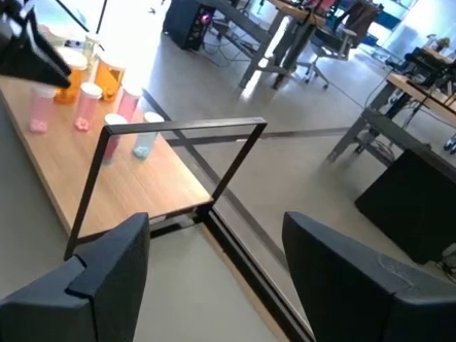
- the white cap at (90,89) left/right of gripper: Left.
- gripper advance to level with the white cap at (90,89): 33.4 centimeters.
